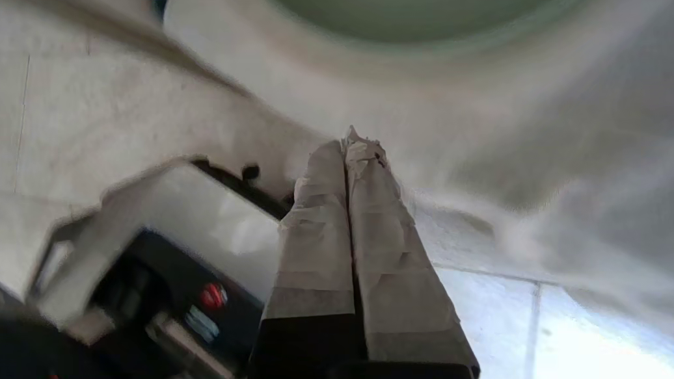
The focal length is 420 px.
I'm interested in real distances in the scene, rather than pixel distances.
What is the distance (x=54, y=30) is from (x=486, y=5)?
1035 millimetres

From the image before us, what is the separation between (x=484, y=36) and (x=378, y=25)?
0.155 ft

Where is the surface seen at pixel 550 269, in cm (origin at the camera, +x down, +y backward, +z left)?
(4.2, -23.1, -11.3)

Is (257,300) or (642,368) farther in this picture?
(642,368)

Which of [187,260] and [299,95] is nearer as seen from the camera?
[299,95]

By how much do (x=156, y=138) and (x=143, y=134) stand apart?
34 millimetres

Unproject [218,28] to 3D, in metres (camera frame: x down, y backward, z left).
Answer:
(-0.089, -0.224, 0.065)

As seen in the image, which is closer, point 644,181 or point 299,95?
point 644,181

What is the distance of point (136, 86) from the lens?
2.702 ft

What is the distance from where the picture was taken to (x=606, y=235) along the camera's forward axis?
0.186 metres

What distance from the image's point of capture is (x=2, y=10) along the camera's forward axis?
3.065 ft

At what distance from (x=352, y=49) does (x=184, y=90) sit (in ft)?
2.216

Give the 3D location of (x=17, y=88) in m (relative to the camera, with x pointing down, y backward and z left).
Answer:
(-0.240, -0.928, 0.757)

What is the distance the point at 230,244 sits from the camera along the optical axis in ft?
1.607

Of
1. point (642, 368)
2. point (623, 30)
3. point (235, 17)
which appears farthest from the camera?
point (642, 368)

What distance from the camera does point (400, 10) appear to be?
7.60 inches

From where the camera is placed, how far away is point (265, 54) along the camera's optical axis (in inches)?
8.44

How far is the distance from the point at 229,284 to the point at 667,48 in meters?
0.444

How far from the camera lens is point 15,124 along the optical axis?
0.934 m

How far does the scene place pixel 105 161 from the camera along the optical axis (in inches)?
33.66

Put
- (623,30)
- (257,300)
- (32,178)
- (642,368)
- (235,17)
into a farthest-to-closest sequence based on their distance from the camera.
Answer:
(32,178) → (642,368) → (257,300) → (235,17) → (623,30)

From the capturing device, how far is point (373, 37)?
197 mm

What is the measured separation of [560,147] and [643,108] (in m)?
0.032
